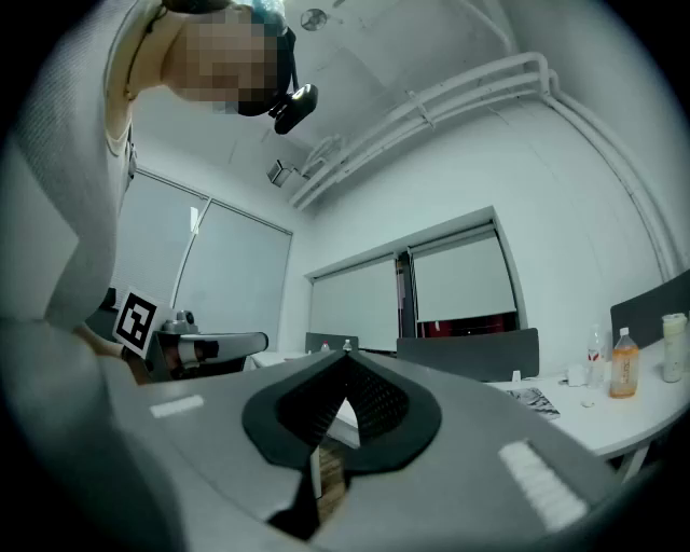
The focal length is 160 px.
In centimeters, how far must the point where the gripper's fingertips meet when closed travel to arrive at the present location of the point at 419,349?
96.1

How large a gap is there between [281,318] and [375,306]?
44.92 inches

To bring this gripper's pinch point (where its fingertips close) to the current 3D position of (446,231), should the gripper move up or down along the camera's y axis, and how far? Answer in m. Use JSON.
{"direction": "up", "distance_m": 0.370}

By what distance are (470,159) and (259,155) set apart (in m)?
2.704

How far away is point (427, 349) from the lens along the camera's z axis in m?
0.832

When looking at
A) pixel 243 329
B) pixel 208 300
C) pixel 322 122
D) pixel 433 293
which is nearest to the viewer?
pixel 433 293

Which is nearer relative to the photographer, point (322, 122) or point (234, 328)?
point (234, 328)

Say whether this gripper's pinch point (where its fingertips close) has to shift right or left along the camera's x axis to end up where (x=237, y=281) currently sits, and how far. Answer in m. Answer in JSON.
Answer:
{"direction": "left", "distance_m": 1.196}

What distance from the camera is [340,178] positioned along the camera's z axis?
1.779 metres

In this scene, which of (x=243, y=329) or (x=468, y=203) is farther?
(x=243, y=329)

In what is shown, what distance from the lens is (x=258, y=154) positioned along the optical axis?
1984 mm

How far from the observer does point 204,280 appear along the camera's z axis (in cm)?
133.8

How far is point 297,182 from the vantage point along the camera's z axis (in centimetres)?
212.1

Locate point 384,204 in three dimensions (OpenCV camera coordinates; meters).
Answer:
(0.355, -0.664, 1.477)

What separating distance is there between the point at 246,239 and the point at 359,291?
1454mm

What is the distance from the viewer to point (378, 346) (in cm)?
128.8

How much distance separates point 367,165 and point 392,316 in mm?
1849

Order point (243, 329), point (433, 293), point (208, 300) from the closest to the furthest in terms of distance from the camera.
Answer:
point (433, 293) → point (208, 300) → point (243, 329)

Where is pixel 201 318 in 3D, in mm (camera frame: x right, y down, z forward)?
(-1424, 442, 1239)

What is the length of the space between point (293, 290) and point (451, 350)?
1805 mm

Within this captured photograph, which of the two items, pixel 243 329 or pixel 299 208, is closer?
pixel 243 329

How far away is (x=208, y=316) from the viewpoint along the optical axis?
129.9 cm

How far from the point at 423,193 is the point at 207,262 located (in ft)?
7.097

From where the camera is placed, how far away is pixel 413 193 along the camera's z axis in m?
1.266

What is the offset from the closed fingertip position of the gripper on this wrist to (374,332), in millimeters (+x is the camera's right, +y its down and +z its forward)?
(244, 464, 1251)

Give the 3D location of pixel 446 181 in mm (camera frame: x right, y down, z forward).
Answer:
(779, -719, 1062)

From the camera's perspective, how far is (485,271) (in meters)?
0.906
